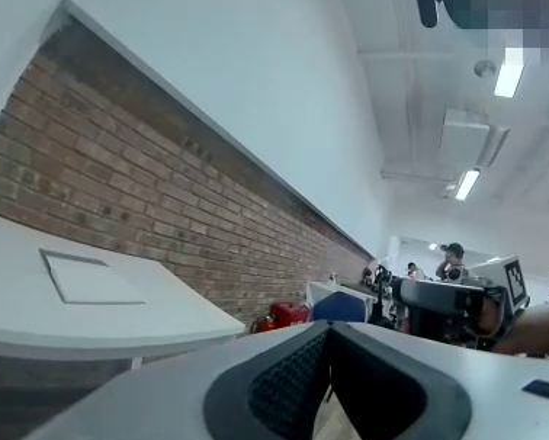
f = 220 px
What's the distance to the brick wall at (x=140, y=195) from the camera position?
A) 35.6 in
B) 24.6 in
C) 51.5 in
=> A) 35.6 in
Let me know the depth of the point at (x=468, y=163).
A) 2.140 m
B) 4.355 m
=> A) 2.140 m
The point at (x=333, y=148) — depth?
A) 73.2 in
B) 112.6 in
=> A) 73.2 in
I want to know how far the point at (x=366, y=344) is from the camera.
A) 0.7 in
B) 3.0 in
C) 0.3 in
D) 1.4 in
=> B) 3.0 in
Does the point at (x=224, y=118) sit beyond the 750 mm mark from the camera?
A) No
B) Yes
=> B) Yes
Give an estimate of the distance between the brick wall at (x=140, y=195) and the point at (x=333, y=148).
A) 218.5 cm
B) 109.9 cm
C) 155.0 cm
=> C) 155.0 cm
